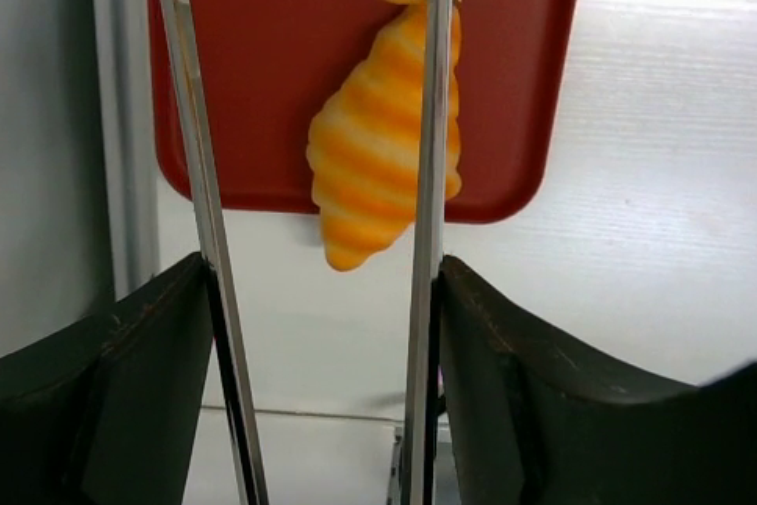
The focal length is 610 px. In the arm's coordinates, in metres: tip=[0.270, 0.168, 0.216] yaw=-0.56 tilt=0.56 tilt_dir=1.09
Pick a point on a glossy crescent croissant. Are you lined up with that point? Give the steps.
Glossy crescent croissant: at (365, 132)
Going straight down, the gripper lands at: (351, 126)
Gap right in the image ≈ 0.007 m
Gap up in the image ≈ -0.003 m
Image right, in the arm's axes = (cos(yaw), sin(yaw)) = (cos(-0.56), sin(-0.56)) = (0.847, -0.531)
Image up, in the arm's axes = (-sin(yaw), cos(yaw)) = (0.531, 0.847)
Move = gap right × image right + gap up × image up = 0.007 × (0.847, -0.531) + (-0.003) × (0.531, 0.847) = (0.004, -0.006) m
New position = tip + move = (0.270, 0.168) + (0.004, -0.006) = (0.274, 0.162) m
Length of the move = √(0.004² + (-0.006)²) = 0.007 m
Lined up (within 0.02 m)? 0.007 < 0.02, so yes
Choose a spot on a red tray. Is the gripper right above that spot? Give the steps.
Red tray: at (285, 25)
Going straight down, the gripper lands at: (351, 126)
Gap right in the image ≈ -0.037 m
Gap up in the image ≈ 0.046 m
Image right, in the arm's axes = (cos(yaw), sin(yaw)) = (cos(-0.56), sin(-0.56)) = (0.847, -0.531)
Image up, in the arm's axes = (-sin(yaw), cos(yaw)) = (0.531, 0.847)
Move = gap right × image right + gap up × image up = -0.037 × (0.847, -0.531) + 0.046 × (0.531, 0.847) = (-0.007, 0.059) m
New position = tip + move = (0.270, 0.168) + (-0.007, 0.059) = (0.263, 0.227) m
Length of the move = √((-0.007)² + 0.059²) = 0.059 m
Lined up (within 0.02 m)? 0.059 ≥ 0.02, so no
